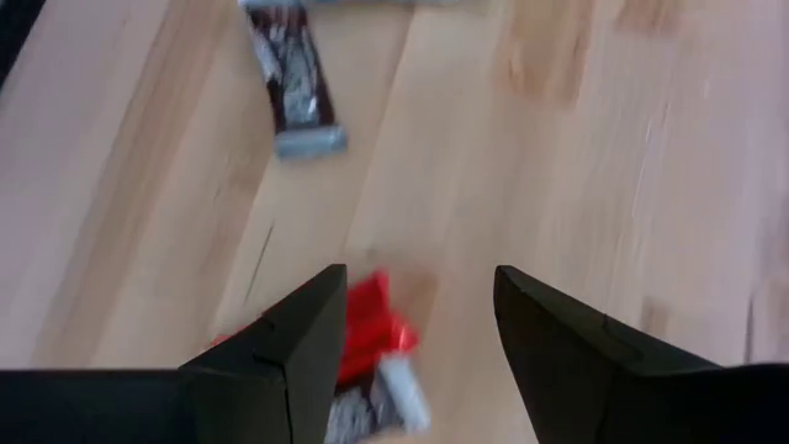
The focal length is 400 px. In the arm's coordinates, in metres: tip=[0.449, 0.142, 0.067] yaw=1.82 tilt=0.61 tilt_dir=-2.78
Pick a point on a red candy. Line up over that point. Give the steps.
Red candy: at (366, 336)
Spot straight below the gripper: (428, 300)
Gap right in the image: about -0.024 m
Gap up in the image: about -0.013 m
Image right, in the arm's axes = (cos(yaw), sin(yaw)) = (cos(1.82), sin(1.82)) = (-0.247, 0.969)
Image up, in the arm's axes = (-sin(yaw), cos(yaw)) = (-0.969, -0.247)
Move = gap right * image right + gap up * image up = -0.024 * (-0.247, 0.969) + (-0.013) * (-0.969, -0.247) = (0.019, -0.020) m
Target = tip + move = (0.449, 0.142) + (0.019, -0.020) = (0.468, 0.122) m
Length of the move = sqrt(0.019^2 + (-0.020)^2) = 0.028 m
Lined up to begin with (within 0.02 m)? 0.028 >= 0.02, so no
